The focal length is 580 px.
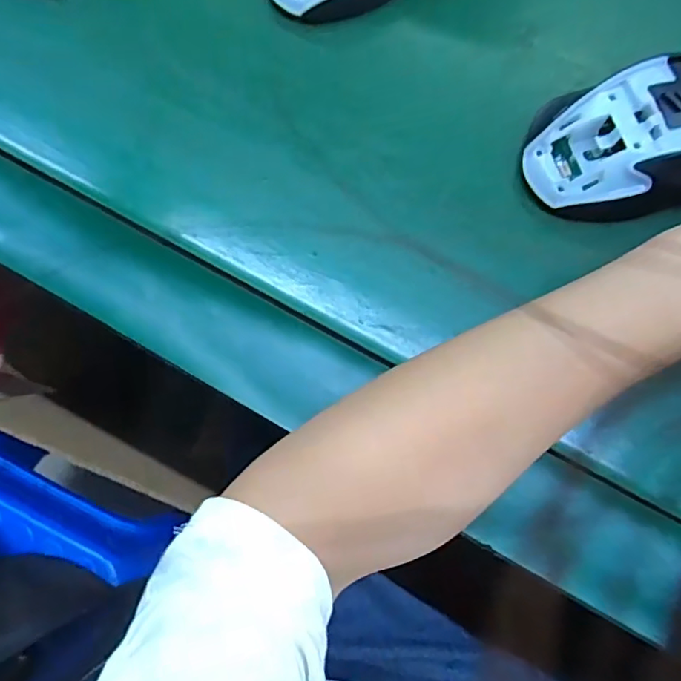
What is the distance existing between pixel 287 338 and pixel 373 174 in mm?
104

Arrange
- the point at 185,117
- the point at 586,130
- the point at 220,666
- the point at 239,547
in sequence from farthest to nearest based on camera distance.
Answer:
the point at 185,117, the point at 586,130, the point at 239,547, the point at 220,666

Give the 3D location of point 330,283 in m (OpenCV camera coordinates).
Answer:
(-0.005, -0.030, 0.294)

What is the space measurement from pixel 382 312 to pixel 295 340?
0.152 ft

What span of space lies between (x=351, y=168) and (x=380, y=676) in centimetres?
35.1

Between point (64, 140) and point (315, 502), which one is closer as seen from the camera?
point (315, 502)

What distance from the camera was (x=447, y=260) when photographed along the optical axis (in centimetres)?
29.9

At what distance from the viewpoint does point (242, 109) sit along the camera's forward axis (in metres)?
0.324

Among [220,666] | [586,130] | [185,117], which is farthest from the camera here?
[185,117]

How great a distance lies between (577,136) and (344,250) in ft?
0.429

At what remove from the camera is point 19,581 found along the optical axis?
0.413m

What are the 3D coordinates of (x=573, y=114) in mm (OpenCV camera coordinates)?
(117, -114, 293)

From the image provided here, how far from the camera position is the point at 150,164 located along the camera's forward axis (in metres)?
0.309

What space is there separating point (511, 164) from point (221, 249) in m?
0.161

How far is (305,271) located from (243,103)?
109 mm

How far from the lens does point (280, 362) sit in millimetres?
273

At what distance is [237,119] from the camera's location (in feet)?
1.055

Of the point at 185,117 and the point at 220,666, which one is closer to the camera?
the point at 220,666

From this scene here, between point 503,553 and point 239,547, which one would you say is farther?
point 503,553

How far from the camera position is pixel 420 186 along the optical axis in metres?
0.309

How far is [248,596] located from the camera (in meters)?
0.195

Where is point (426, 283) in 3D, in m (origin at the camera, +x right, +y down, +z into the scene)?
(0.043, -0.030, 0.295)

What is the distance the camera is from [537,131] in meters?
0.304
